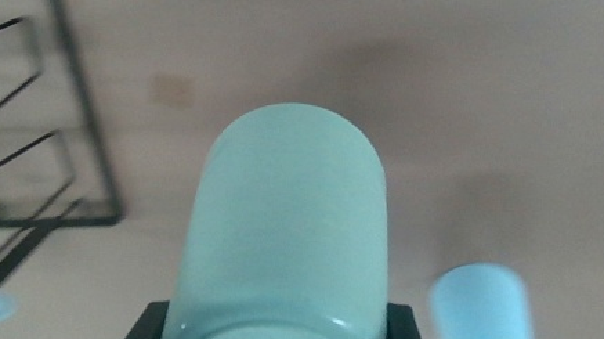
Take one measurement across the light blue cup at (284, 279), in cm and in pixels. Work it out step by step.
True size ~ 5.4 cm
Edge pixels: (178, 276), (386, 283)
Apparent size = sqrt((386 - 178)**2 + (283 - 276)**2) = 208 px
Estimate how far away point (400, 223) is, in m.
0.423
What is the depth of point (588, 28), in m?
0.345
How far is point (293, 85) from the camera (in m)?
0.381
